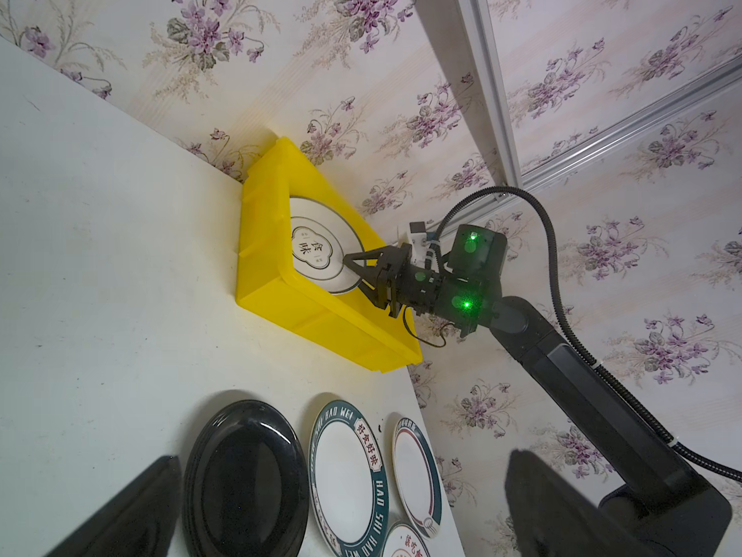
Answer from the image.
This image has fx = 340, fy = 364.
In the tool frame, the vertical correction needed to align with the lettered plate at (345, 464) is 0.33 m down.
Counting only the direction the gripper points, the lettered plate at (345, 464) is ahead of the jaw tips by 0.24 m.
